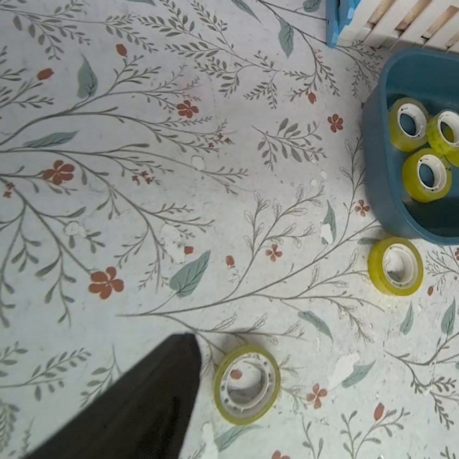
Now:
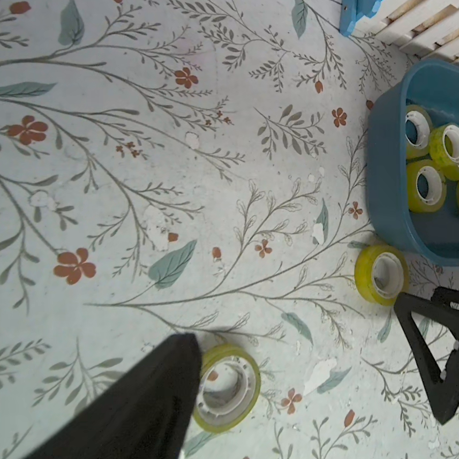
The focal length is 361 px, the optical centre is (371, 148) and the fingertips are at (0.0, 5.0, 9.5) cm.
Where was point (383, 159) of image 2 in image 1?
[375, 154]
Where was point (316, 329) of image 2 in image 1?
[334, 325]
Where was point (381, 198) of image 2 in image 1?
[379, 191]
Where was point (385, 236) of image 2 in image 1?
[392, 229]
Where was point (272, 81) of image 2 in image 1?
[266, 99]
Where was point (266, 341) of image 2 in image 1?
[285, 340]
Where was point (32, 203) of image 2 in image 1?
[67, 232]
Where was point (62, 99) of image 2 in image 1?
[84, 143]
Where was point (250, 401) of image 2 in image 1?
[272, 396]
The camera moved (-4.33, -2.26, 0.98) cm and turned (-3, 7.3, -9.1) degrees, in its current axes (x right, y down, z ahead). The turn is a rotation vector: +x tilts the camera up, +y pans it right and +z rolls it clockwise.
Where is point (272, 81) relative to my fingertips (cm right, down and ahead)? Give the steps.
Same point in image 1: (266, 99)
Lens distortion: small
Without the rotation = (266, 99) rotated by (3, -7.3, 9.1) degrees = (224, 56)
Parallax in x = 224 − 272 = -48 px
Pixels from centre = 224 − 371 = -147 px
Depth = (focal length × move right − pixels from centre × move ahead) ÷ parallax = (361 × (-4.33) − (-147) × 0.98) ÷ (-48) = (-1563.13 − (-144.06)) ÷ (-48) = -1419.07 ÷ (-48) = 29.6 cm
Right of the camera ≈ -8.1 cm
Down from the camera ≈ -5.2 cm
Offset = (right, down, depth) − fingertips = (-8.1, -5.2, 29.6) − (0.0, 5.0, 9.5) = (-8.1, -10.2, 20.1) cm
Would closing now pinch that exact spot? no
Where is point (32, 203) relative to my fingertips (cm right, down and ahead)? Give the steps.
Same point in image 1: (67, 232)
Lens distortion: small
Without the rotation = (67, 232) rotated by (3, -7.3, 9.1) degrees = (-28, 163)
Parallax in x = -28 − 32 = -60 px
Pixels from centre = -28 − 371 = -399 px
Depth = (focal length × move right − pixels from centre × move ahead) ÷ parallax = (361 × (-4.33) − (-399) × 0.98) ÷ (-60) = (-1563.13 − (-391.02)) ÷ (-60) = -1172.11 ÷ (-60) = 19.5 cm
Right of the camera ≈ -18.3 cm
Down from the camera ≈ 2.8 cm
Offset = (right, down, depth) − fingertips = (-18.3, 2.8, 19.5) − (0.0, 5.0, 9.5) = (-18.3, -2.2, 10.0) cm
Would closing now pinch that exact spot? no
